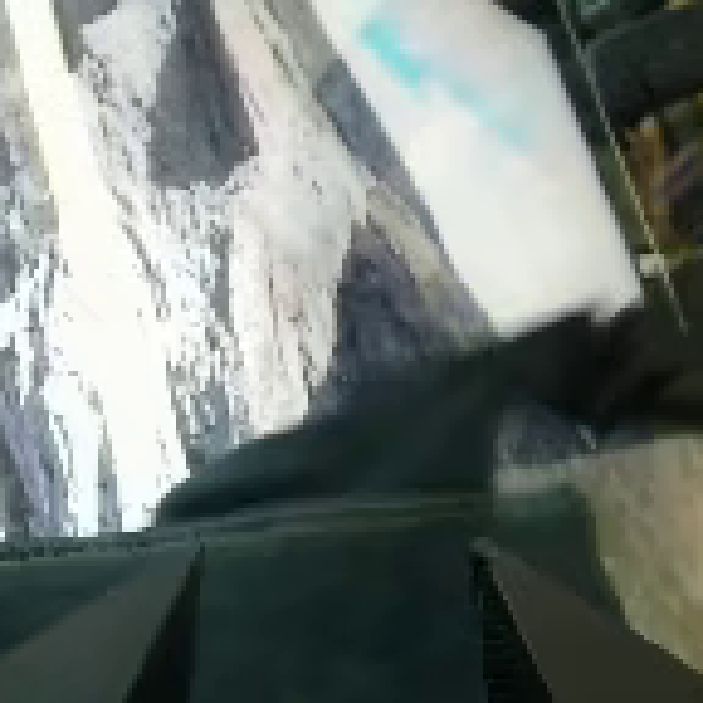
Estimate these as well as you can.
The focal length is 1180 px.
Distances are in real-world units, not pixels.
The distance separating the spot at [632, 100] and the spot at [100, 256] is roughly 0.914 meters.
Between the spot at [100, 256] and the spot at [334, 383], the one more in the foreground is the spot at [100, 256].
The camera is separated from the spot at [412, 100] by 1.036 meters.
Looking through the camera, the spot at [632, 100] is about 1.388 meters away.
